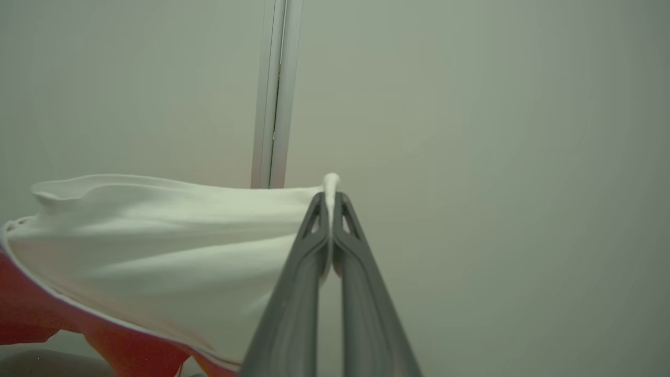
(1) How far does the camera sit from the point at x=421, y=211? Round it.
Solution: 55 centimetres
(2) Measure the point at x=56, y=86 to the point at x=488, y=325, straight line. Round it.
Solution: 109 centimetres
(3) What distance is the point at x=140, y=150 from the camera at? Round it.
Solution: 54 centimetres
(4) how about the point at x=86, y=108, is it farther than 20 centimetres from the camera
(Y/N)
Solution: Y
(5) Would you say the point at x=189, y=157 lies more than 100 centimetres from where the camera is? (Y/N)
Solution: N
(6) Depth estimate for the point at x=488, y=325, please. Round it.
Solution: 57 centimetres
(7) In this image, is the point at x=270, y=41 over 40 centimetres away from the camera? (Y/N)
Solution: Y
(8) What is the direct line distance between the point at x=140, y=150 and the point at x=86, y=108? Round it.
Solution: 15 centimetres
